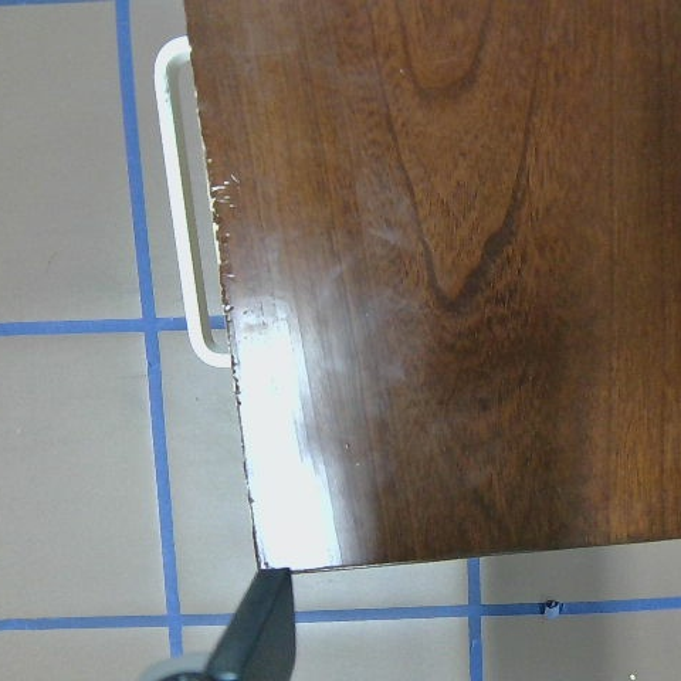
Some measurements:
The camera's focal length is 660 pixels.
Input: Does the white handle at (179, 213) appear on the left or right relative to the tool tip?
Output: Left
Input: How much approach distance remains between the fingertips and the white handle at (179, 213)?
Output: 19.0 cm
Input: Is the white handle at (179, 213) higher or lower than the gripper's aim point in the wrist camera, and by what distance?
Output: 10.3 cm up
